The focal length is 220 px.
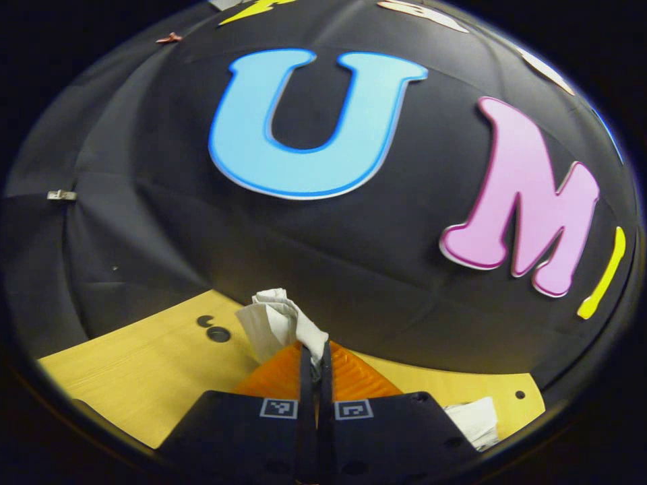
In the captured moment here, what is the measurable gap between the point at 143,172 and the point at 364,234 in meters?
0.531

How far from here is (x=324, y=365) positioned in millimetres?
95

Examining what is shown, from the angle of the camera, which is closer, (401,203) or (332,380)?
(332,380)

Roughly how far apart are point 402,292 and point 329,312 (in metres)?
0.143

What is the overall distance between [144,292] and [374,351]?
0.652 meters

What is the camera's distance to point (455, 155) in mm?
215

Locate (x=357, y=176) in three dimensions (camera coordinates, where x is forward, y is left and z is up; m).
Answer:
(0.249, -0.042, 0.091)

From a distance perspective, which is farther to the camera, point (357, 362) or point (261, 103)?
point (261, 103)

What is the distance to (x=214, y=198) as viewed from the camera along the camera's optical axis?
0.334 metres

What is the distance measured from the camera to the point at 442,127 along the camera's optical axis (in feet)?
0.683

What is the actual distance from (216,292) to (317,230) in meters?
0.395

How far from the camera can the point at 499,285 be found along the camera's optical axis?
0.251 m

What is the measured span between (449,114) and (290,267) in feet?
1.173

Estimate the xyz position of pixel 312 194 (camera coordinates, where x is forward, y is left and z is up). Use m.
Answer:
(0.271, 0.014, 0.071)

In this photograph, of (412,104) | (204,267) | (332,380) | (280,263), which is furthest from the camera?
(204,267)

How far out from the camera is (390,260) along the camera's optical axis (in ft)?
0.940

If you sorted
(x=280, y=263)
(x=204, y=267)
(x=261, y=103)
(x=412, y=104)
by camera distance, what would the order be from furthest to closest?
(x=204, y=267)
(x=280, y=263)
(x=261, y=103)
(x=412, y=104)

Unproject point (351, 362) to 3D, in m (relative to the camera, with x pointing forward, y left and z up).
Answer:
(0.099, -0.015, -0.074)

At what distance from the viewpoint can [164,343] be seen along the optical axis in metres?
0.280

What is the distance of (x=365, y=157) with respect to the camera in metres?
0.241

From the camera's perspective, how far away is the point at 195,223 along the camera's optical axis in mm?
379

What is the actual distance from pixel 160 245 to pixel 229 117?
0.402 m

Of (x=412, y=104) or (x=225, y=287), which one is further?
(x=225, y=287)
